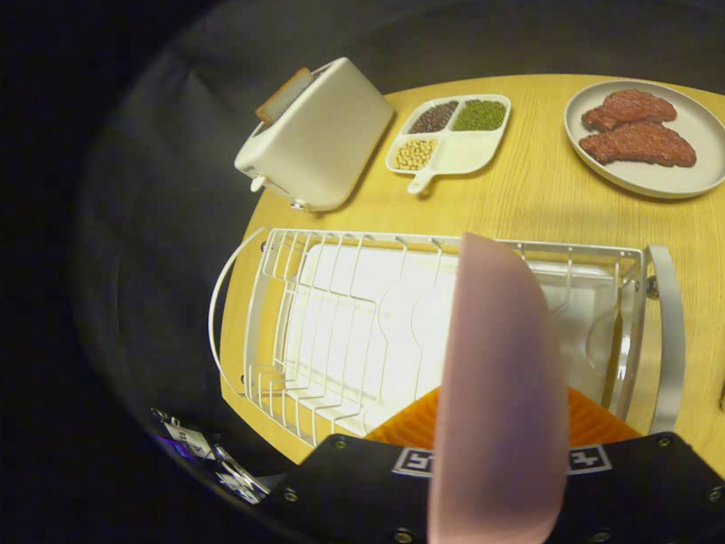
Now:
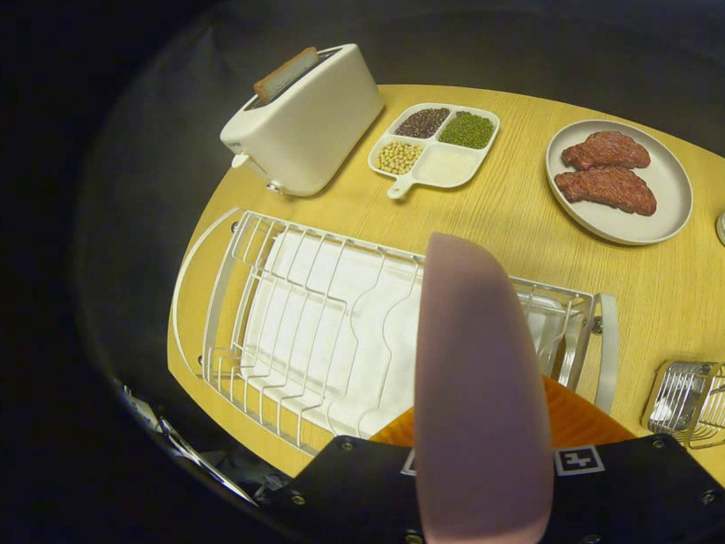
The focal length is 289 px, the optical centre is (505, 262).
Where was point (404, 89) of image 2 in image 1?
[410, 92]
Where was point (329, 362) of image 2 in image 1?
[363, 365]
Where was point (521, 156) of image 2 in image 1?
[540, 129]
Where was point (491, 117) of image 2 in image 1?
[501, 99]
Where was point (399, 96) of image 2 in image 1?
[407, 99]
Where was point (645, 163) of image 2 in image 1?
[671, 115]
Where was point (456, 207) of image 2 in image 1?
[482, 190]
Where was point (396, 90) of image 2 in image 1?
[403, 95]
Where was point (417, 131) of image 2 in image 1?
[430, 127]
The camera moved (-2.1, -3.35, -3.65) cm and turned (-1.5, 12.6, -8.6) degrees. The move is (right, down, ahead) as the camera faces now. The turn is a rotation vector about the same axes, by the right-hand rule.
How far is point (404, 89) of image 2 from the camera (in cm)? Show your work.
In image 1: (410, 92)
Lens distortion: too large to triangulate
Depth by eye ≈ 40.8 cm
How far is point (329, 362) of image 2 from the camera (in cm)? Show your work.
In image 1: (363, 365)
Lens distortion: too large to triangulate
Depth by eye ≈ 25.4 cm
